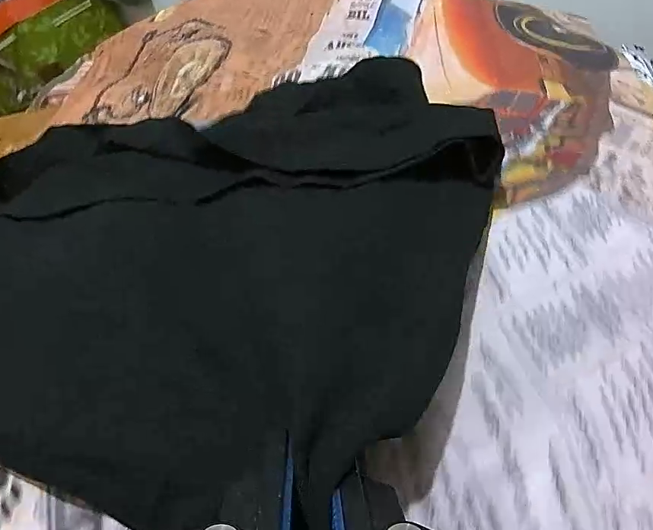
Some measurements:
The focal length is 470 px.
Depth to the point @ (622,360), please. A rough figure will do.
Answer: 14 cm
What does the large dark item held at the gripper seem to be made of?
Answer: It seems to be made of soft fabric.
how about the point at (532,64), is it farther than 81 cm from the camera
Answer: nope
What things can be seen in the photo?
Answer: Cloth, printed sheets, gripper jaws, green item
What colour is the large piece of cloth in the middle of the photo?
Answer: Black
